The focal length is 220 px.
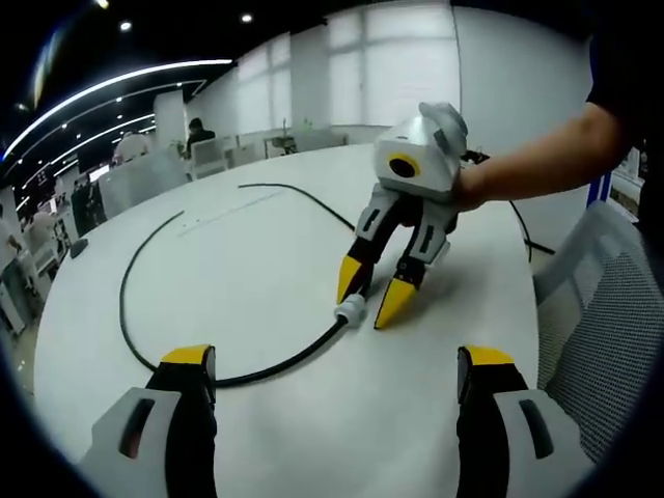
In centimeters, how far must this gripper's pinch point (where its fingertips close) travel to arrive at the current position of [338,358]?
5.5

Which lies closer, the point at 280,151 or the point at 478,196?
the point at 478,196

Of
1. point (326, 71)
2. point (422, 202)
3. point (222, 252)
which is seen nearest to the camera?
point (422, 202)

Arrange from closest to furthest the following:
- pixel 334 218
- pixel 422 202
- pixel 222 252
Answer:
pixel 422 202, pixel 222 252, pixel 334 218

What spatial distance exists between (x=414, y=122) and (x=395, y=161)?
0.037 m

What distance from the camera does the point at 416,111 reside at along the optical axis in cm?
195.5

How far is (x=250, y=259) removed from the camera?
28.6 centimetres

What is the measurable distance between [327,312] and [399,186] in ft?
0.454

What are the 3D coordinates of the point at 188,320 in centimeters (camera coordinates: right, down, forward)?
(-15.8, 7.3, 18.9)

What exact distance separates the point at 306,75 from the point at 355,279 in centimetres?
345.5

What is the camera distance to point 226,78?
10.774ft

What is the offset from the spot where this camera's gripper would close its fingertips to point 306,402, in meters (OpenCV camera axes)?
(-0.024, 0.049, 0.014)

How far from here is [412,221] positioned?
225mm

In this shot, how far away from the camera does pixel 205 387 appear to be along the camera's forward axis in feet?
0.214

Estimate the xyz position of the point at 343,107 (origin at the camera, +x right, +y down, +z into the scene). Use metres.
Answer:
(0.111, -1.886, 2.425)

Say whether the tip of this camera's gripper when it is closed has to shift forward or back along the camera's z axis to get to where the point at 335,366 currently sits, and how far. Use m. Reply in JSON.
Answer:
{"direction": "forward", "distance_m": 0.041}

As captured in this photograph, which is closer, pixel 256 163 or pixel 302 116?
pixel 256 163

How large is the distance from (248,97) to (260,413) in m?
4.711

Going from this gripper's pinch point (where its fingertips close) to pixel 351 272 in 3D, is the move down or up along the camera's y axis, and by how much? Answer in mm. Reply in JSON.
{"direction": "up", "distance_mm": 39}

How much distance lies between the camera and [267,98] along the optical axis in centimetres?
301.9

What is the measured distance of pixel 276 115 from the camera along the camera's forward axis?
10.178 feet

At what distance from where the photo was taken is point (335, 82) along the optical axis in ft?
7.465

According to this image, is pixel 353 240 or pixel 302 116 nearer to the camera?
pixel 353 240

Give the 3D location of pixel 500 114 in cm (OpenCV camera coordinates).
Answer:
(165.5, -137.3, 139.6)

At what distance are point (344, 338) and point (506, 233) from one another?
39.1cm

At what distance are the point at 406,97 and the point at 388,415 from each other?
8.828 ft

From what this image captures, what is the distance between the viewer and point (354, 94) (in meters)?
2.249
